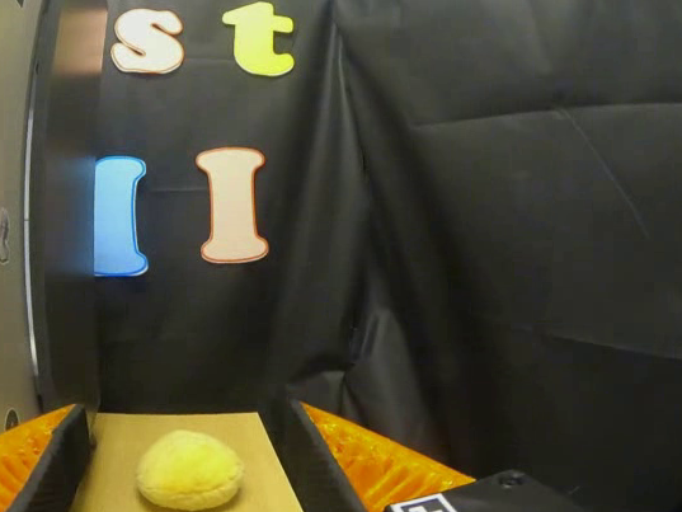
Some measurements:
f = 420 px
**Question:** Quick one: the surface at <419, 88> nearer the lens than the surface at <296, 365>? Answer in JSON.
**Answer:** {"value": true}

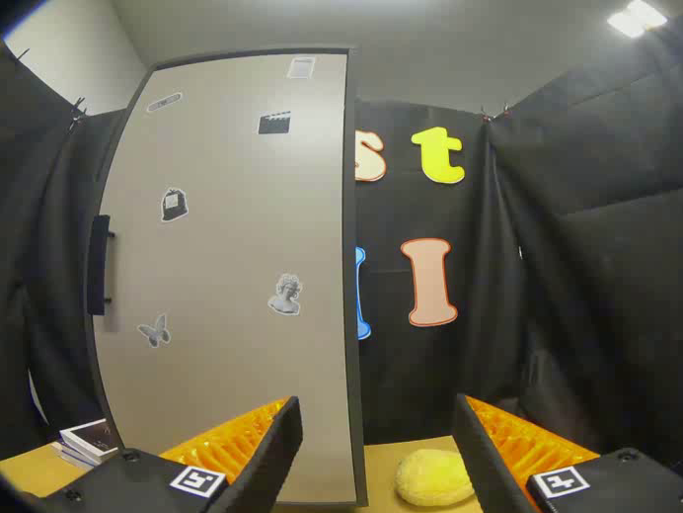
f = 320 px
**Question:** Quick one: the surface at <390, 208> nearer the lens than the surface at <544, 155>? Answer in JSON.
**Answer:** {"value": false}

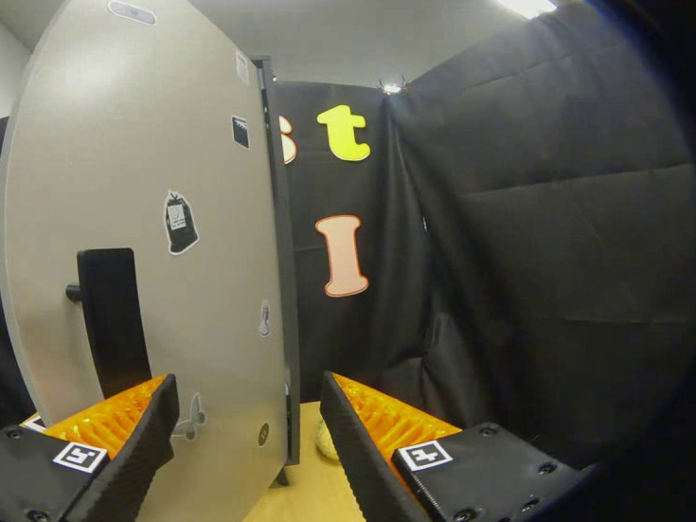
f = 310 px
**Question:** Quick one: the surface at <189, 206> nearer the lens than the surface at <497, 332>? Answer in JSON.
**Answer:** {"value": true}

